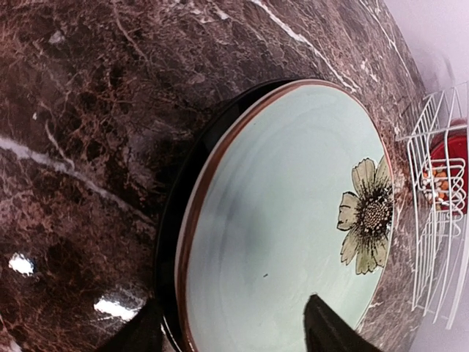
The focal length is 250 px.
The lateral correction needed for the floral plate @ [293, 213] is to the right.
The forward distance from the fingertips along the tool axis to the floral plate @ [293, 213] is five centimetres.
For the fingers to point right at the floral plate @ [293, 213], the wrist-cam view says move up.
